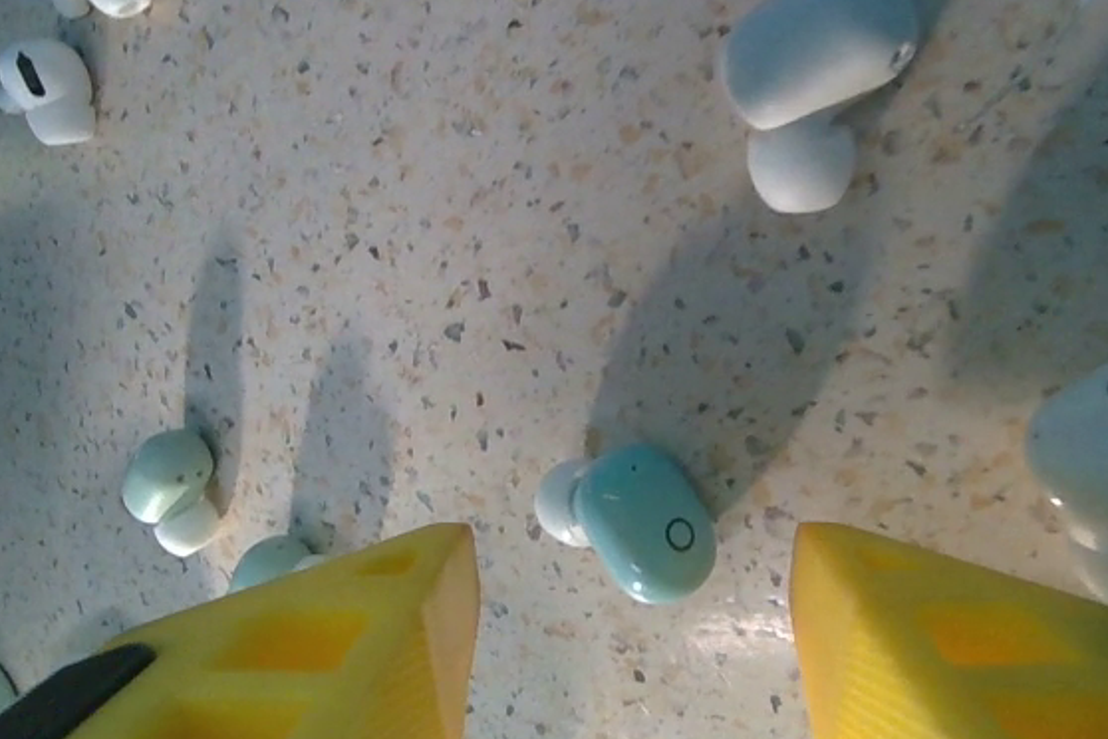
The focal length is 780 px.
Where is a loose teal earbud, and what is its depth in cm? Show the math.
Location: (650, 523)
Opposite edges: (567, 461), (710, 572)
Size in the image = √((710 - 567)² + (572 - 461)²) = 181 px
Real size ≈ 2.6 cm
Distance from the camera = focal length × real size / size in the image = 780 × 2.6 / 181 = 11.2 cm
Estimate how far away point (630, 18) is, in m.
0.104
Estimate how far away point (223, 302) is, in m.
0.158
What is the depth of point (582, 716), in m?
0.126
